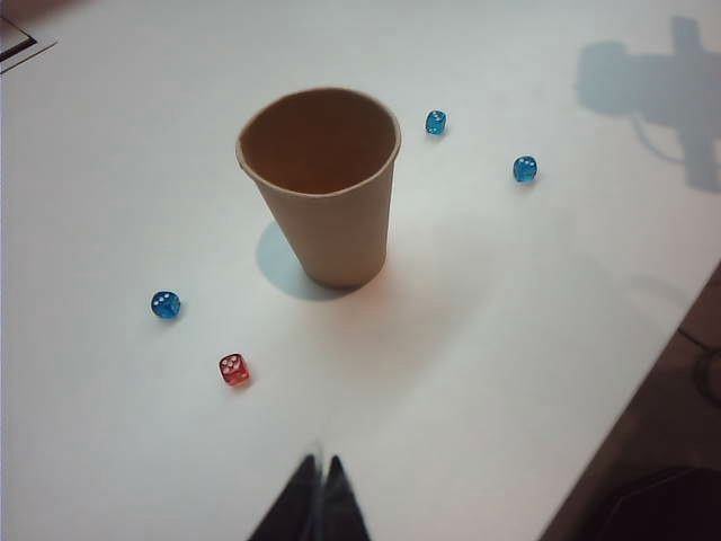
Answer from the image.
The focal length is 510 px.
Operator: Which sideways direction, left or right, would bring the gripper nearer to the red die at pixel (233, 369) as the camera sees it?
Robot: Left.
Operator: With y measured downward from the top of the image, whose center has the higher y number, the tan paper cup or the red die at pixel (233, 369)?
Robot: The red die.
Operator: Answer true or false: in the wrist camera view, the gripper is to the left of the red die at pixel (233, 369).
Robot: False.
